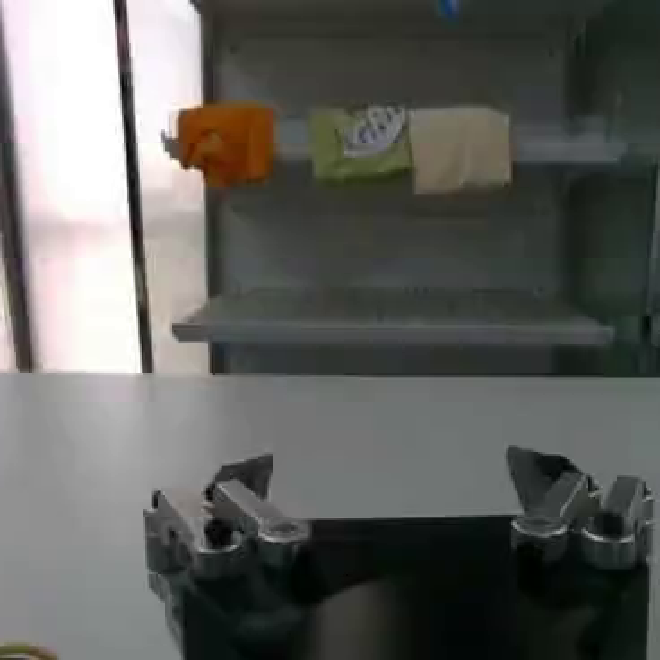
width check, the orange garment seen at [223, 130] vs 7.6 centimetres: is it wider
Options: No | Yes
Yes
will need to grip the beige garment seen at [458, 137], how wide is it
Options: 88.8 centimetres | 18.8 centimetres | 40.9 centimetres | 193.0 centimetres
18.8 centimetres
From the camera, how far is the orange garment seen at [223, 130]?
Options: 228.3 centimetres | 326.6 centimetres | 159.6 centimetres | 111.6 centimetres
111.6 centimetres
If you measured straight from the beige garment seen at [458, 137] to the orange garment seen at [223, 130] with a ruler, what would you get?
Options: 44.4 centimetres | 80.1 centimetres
44.4 centimetres
